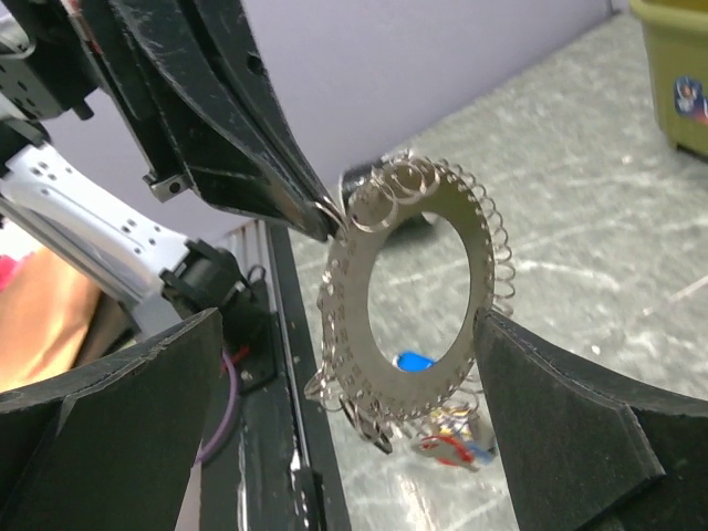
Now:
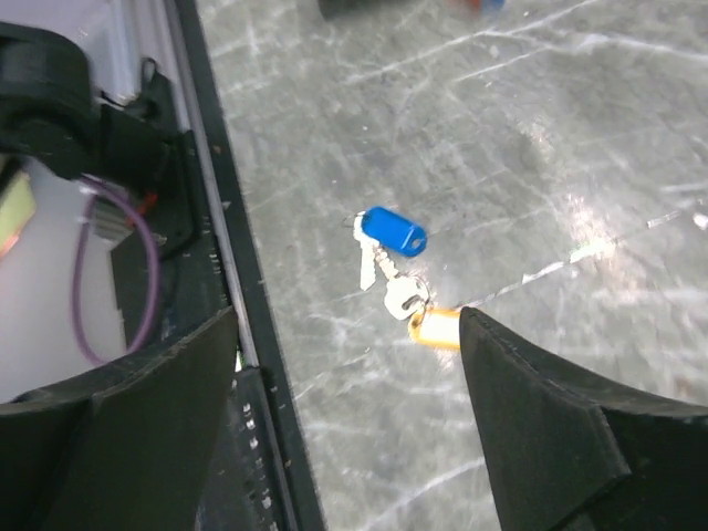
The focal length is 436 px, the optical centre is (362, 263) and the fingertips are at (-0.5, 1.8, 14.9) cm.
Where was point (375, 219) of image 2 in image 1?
[406, 359]
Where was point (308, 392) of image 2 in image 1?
[352, 476]
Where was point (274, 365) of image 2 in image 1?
[324, 469]
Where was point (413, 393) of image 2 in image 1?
[432, 468]
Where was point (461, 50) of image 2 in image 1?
[460, 269]
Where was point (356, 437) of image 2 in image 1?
[390, 506]
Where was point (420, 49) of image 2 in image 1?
[435, 268]
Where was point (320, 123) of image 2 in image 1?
[371, 306]
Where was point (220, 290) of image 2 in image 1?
[289, 412]
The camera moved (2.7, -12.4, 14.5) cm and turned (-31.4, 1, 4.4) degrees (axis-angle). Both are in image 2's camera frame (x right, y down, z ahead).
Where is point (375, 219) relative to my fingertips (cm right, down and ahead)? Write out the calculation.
Match in image 1: (406, 359)
Lens distortion: small
With the camera's turn undone = (406, 359) rotated by (31.4, -1, -4.4) degrees = (397, 110)
Disparity in y = 110 − 219 = -109 px
Pixels from centre = 110 − 263 = -153 px
Depth = (focal length × move down − pixels from centre × move ahead) / disparity = (436 × (-12.4) − (-153) × 14.5) / (-109) = (-5406.4 − (-2218.5)) / (-109) = -3187.9 / (-109) = 29.2 cm
Right of the camera = (x − centre x) × depth / focal length = (375 − 362) × 29.2 / 436 = 0.9 cm
Down from the camera = (y − centre y) × depth / focal length = (219 − 263) × 29.2 / 436 = -2.9 cm
From the fingertips = (right, down, depth) − fingertips = (0.9, -2.9, 29.2) − (-0.5, 1.8, 14.9) = (1.4, -4.7, 14.3) cm
If I closed now, would that point be between the fingertips? no
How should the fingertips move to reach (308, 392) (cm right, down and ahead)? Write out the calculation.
Match in image 1: (352, 476)
Lens distortion: small
With the camera's turn undone = (352, 476) rotated by (31.4, -1, -4.4) degrees = (352, 223)
Disparity in y = 223 − 392 = -169 px
Pixels from centre = 223 − 263 = -40 px
Depth = (focal length × move down − pixels from centre × move ahead) / disparity = (436 × (-12.4) − (-40) × 14.5) / (-169) = (-5406.4 − (-580)) / (-169) = -4826.4 / (-169) = 28.6 cm
Right of the camera = (x − centre x) × depth / focal length = (308 − 362) × 28.6 / 436 = -3.5 cm
Down from the camera = (y − centre y) × depth / focal length = (392 − 263) × 28.6 / 436 = 8.5 cm
From the fingertips = (right, down, depth) − fingertips = (-3.5, 8.5, 28.6) − (-0.5, 1.8, 14.9) = (-3.0, 6.7, 13.7) cm
If I closed now, would that point be between the fingertips? no
